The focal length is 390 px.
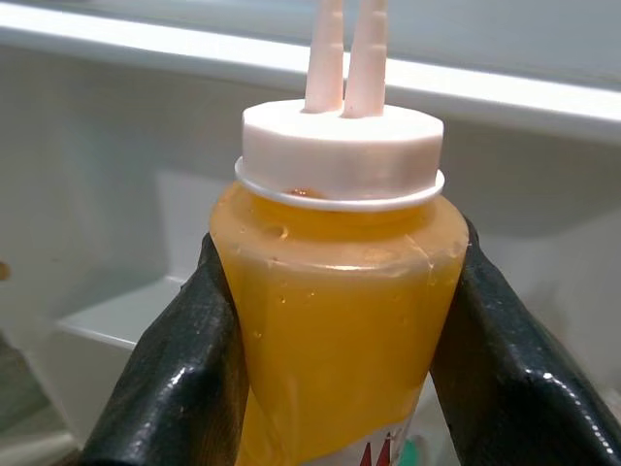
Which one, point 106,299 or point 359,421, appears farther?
point 106,299

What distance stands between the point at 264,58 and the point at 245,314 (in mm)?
113

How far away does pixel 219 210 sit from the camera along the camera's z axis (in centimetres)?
7.0

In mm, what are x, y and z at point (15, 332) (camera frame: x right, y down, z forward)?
(-208, 74, 274)

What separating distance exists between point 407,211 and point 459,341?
25mm

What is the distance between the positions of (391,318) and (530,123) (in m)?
0.10

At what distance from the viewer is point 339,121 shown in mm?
61

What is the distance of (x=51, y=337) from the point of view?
0.910 feet

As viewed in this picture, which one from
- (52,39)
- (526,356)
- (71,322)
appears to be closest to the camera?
(526,356)

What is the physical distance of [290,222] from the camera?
61mm

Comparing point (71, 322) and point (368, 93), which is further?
point (71, 322)

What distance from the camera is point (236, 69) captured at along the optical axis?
0.472 feet

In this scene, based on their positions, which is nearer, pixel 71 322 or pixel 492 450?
pixel 492 450

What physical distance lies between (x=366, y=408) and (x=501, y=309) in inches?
1.19

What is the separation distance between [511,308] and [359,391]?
2.9 centimetres

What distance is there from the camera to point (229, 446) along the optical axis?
66 millimetres

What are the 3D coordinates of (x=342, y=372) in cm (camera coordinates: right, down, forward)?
(0.6, 2.4, 6.5)

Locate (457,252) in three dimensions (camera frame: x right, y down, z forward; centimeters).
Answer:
(2.5, 0.4, 6.4)

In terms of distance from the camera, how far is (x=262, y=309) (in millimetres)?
62

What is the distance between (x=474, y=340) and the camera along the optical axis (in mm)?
62

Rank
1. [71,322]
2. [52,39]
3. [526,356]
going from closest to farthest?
1. [526,356]
2. [52,39]
3. [71,322]

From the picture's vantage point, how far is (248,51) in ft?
0.50

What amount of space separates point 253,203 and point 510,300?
0.150ft
